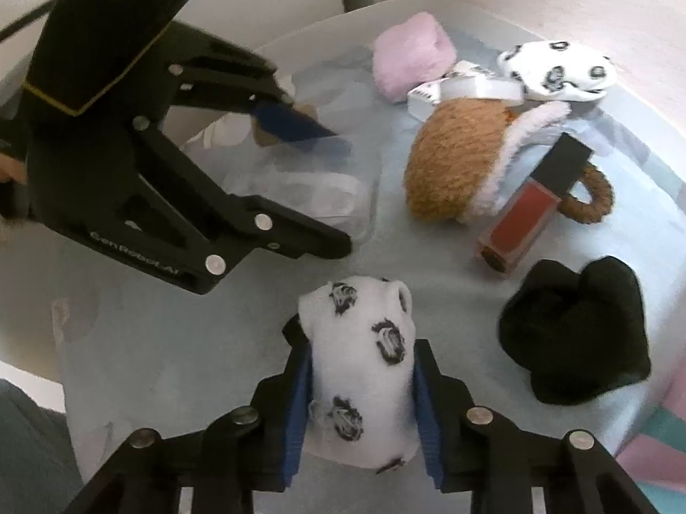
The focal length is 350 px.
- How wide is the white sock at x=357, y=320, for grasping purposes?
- I'd say 0.030 m.
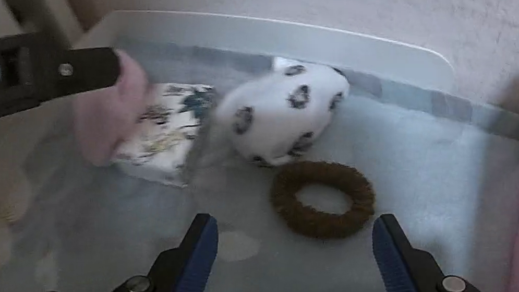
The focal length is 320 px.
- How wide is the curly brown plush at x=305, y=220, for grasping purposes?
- I'd say 0.053 m.
